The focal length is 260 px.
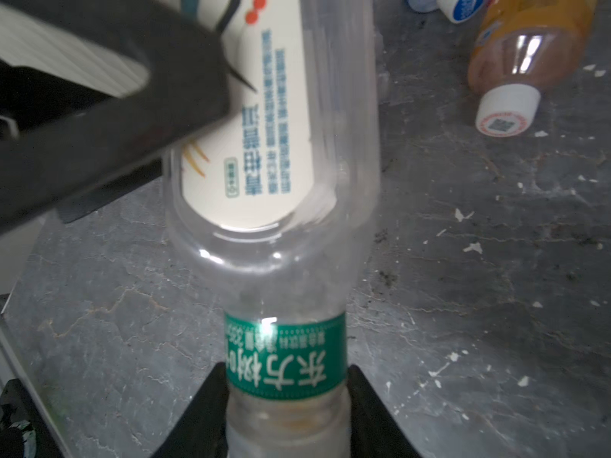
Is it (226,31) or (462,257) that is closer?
(226,31)

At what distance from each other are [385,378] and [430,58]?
0.259 m

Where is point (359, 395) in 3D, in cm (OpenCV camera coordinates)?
(1.5, 4.5, 7.5)

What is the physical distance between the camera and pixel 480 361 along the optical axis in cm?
17.8

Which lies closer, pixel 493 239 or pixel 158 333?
pixel 493 239

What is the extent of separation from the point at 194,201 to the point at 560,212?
0.231m

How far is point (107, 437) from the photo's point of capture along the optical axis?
26.7 cm

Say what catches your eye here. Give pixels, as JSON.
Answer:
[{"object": "clear bottle", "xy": [273, 166]}]

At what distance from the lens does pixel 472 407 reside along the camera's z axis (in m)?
0.174

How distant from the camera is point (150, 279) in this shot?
11.74 inches

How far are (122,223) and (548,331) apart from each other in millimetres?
448

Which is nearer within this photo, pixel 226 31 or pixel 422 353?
pixel 226 31

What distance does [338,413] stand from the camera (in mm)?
69

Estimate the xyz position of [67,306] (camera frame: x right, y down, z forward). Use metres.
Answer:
(-0.344, 0.105, 0.345)

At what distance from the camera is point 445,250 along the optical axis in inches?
7.89

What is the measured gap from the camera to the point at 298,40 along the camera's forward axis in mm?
60

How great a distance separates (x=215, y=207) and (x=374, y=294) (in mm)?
175

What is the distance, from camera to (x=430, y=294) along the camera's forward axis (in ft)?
0.646
